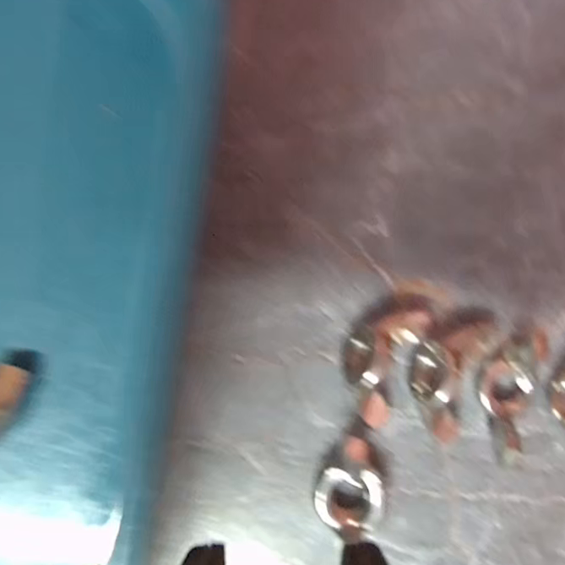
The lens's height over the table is 0.160 meters.
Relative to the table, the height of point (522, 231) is 0.000 meters.
